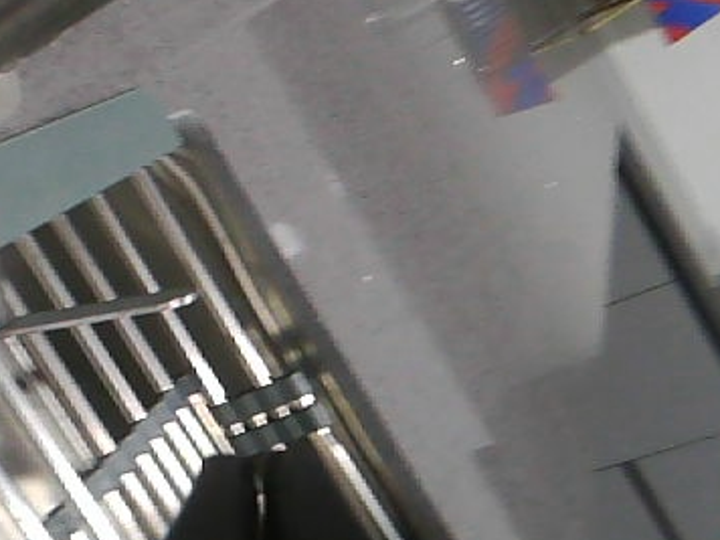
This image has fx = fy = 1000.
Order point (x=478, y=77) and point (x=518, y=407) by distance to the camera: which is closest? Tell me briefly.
Point (x=518, y=407).
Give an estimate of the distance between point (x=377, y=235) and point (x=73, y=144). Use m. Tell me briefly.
About 0.300 m apart.
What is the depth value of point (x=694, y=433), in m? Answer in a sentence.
Its depth is about 2.185 m.
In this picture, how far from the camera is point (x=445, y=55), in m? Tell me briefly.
About 1.062 m from the camera.
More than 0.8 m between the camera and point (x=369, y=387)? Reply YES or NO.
NO
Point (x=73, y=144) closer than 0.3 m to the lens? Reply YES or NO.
NO
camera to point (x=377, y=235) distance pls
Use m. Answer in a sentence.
That's 0.718 m.
